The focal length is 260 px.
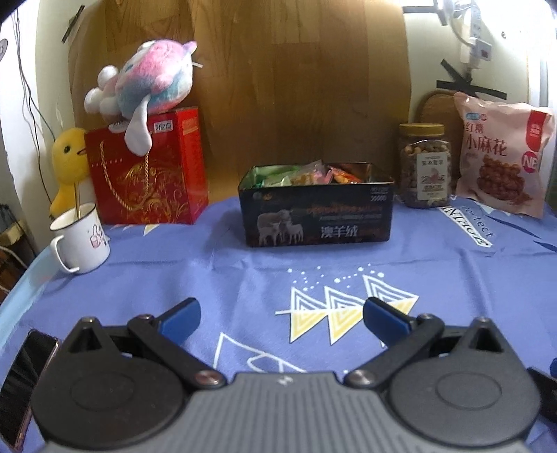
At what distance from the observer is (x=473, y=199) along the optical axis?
448mm

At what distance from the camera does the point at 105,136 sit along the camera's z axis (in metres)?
0.35

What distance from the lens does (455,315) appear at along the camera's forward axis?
22.0cm

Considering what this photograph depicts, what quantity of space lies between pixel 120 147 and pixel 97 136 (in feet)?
0.20

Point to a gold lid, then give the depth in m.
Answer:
(422,130), 0.387 m

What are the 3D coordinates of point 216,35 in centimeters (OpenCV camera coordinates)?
(-13.3, -39.3, 37.0)

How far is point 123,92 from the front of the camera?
0.30 m

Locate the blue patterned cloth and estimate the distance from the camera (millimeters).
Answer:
(244, 279), 295 millimeters

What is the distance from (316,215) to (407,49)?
0.40 m

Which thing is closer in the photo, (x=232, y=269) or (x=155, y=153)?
(x=232, y=269)

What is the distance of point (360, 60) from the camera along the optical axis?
15.24 inches

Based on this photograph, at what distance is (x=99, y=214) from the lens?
0.43 meters

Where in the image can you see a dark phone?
(24, 380)

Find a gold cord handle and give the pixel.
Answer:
[146,168]

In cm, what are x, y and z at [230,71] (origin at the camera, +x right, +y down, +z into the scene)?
(-10.6, -32.1, 41.3)

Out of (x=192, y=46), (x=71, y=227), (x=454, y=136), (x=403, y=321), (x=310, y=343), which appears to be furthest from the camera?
(x=454, y=136)

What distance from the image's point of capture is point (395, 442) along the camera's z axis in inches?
1.34

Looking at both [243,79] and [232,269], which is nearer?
[232,269]

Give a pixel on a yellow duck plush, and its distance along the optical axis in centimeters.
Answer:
(68, 164), 35.3 centimeters

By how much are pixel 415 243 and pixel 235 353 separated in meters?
0.28

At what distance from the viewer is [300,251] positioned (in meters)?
0.34

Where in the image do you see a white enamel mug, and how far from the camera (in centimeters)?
(80, 239), 29.6 centimeters

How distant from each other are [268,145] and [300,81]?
0.477ft
